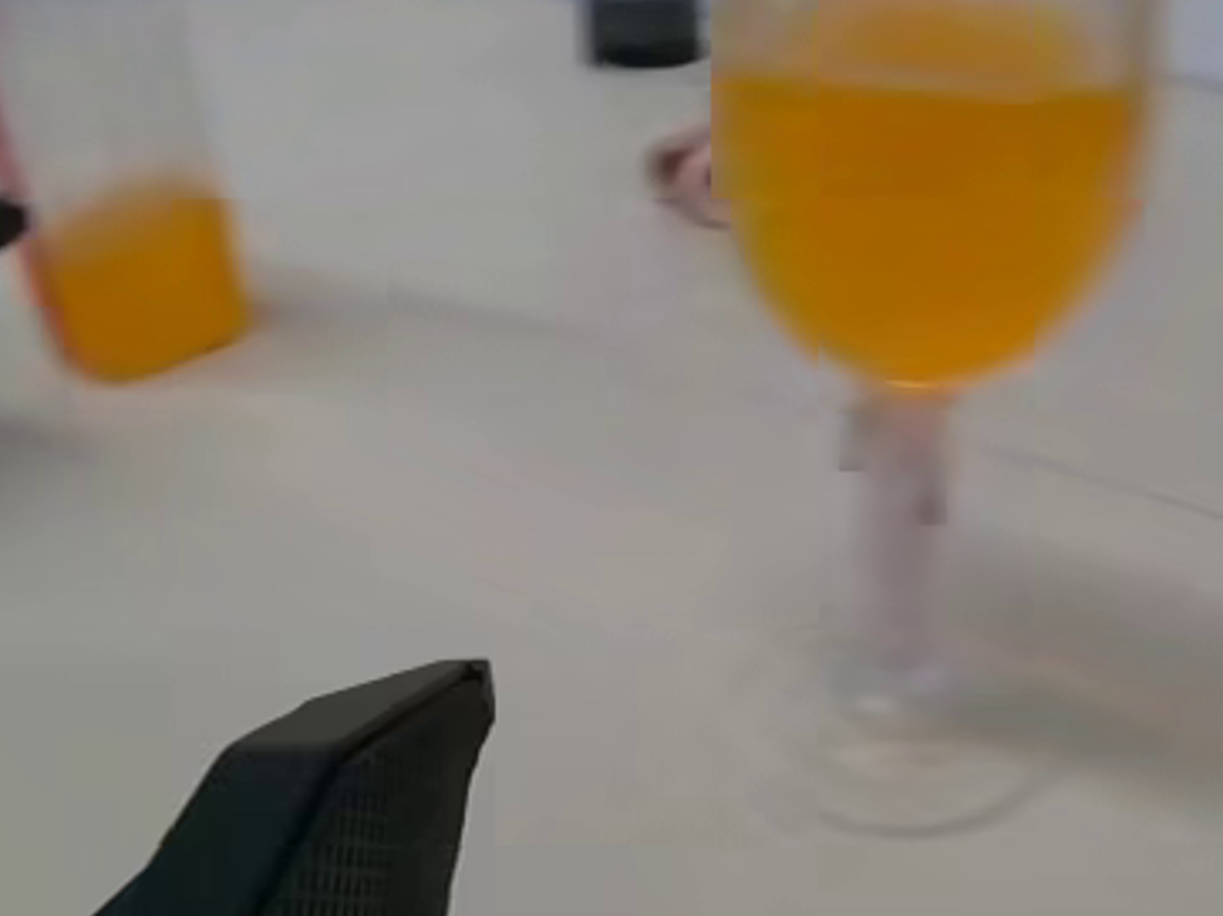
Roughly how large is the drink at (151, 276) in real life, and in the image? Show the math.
Physical span: about 5.6 cm
Edges: (53, 310), (235, 249)
Span in the image = sqrt((235 - 53)^2 + (310 - 249)^2) = 192 px
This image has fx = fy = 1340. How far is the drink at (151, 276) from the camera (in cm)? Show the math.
Distance from the camera = focal length * physical span / span in the image = 1340 * 5.6 / 192 = 39.1 cm
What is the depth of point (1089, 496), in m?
0.358
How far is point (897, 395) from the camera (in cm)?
25.1
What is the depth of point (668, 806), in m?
0.263
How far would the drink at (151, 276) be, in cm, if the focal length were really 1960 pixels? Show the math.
Distance from the camera = focal length * physical span / span in the image = 1960 * 5.6 / 192 = 57.2 cm
